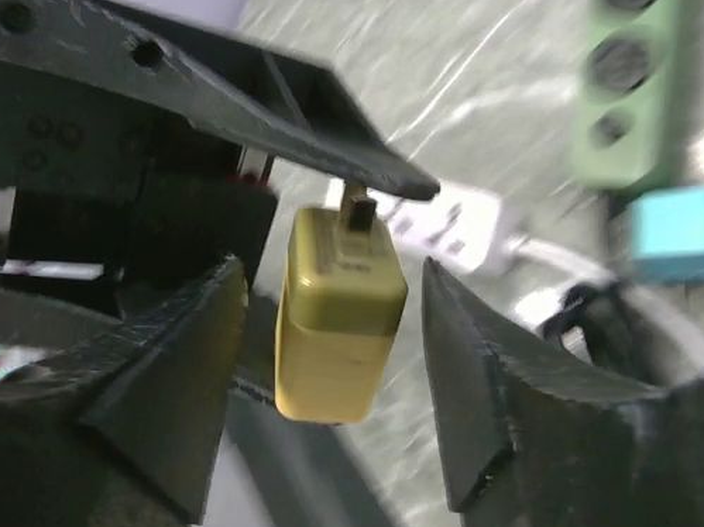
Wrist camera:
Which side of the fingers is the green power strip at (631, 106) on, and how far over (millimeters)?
151 millimeters to the right
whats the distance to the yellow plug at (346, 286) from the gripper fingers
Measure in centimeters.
2.4 centimeters
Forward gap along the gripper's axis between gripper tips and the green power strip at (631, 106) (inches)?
5.6 inches
